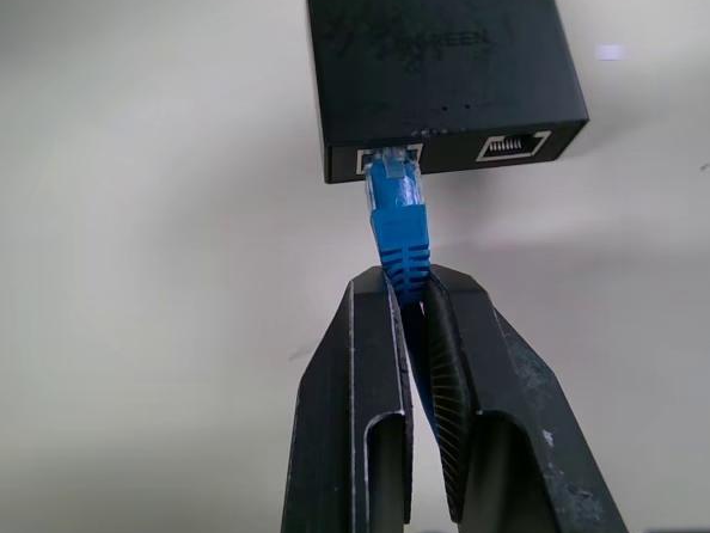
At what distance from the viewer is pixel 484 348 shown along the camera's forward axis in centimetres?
6.8

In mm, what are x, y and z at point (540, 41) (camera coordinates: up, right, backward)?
(49, 40, -102)

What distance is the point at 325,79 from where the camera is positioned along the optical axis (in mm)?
98

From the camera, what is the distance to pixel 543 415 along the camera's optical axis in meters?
0.061

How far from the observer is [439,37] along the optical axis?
10.1cm

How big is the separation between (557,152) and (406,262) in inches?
1.73

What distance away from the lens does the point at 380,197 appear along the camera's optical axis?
0.098 metres

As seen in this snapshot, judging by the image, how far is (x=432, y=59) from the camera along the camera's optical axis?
10.0cm

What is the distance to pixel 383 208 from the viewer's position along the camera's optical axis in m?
0.097

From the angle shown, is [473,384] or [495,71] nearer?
[473,384]

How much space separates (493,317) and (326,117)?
52 millimetres

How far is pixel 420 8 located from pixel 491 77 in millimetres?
22

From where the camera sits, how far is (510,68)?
0.327 ft

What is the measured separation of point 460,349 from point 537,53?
0.070 meters

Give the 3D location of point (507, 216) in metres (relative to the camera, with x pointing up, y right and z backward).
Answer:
(0.013, 0.039, -0.121)

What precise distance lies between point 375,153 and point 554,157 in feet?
0.133

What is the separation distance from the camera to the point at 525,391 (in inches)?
2.50

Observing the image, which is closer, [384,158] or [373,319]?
[373,319]

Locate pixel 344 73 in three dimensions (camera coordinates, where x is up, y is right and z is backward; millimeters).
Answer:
(40, -2, -99)

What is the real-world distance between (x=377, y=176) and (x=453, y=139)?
0.68 inches

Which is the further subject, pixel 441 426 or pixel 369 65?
pixel 369 65
